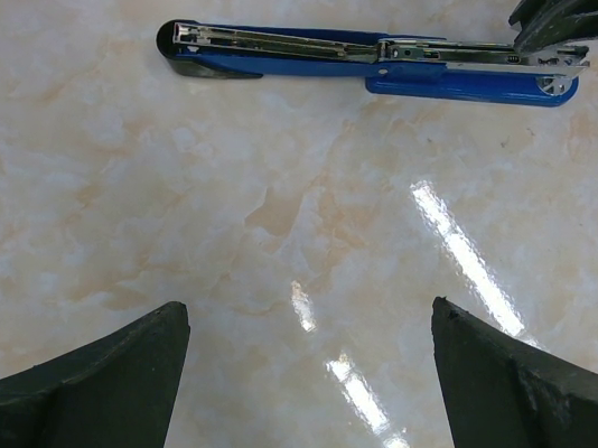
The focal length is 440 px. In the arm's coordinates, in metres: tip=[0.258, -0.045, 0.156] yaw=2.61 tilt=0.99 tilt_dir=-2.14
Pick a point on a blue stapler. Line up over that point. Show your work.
Blue stapler: pixel (396, 64)
Going straight down, the gripper lands at: (298, 311)
Error right in the image ≈ 0.063 m
Error up in the image ≈ 0.158 m
Image right, in the arm's axes = (cos(yaw), sin(yaw)) = (cos(2.61), sin(2.61)) = (-0.862, 0.507)
Image up, in the arm's axes = (-sin(yaw), cos(yaw)) = (-0.507, -0.862)
Move = error right · image right + error up · image up = 0.063 · (-0.862, 0.507) + 0.158 · (-0.507, -0.862) = (-0.134, -0.104) m
Goal = tip + move = (0.258, -0.045) + (-0.134, -0.104) = (0.124, -0.149) m
Distance to move = √((-0.134)² + (-0.104)²) = 0.170 m
Lined up before the move (within 0.02 m)? 0.170 ≥ 0.02, so no
